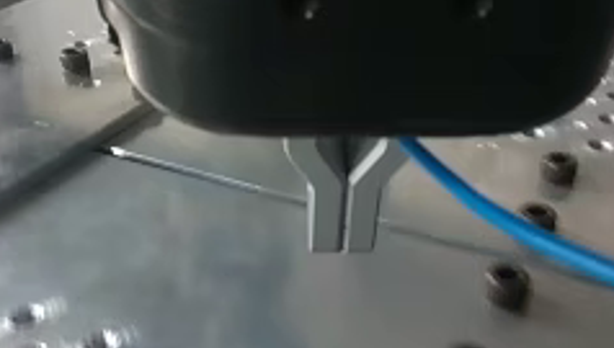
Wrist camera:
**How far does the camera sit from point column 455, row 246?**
19.5 centimeters

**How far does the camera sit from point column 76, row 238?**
19.6 centimeters

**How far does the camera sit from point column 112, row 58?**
30.3 centimeters

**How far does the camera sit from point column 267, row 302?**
17.4 centimeters

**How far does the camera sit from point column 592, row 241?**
19.7 centimeters

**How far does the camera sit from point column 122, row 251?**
19.1 centimeters

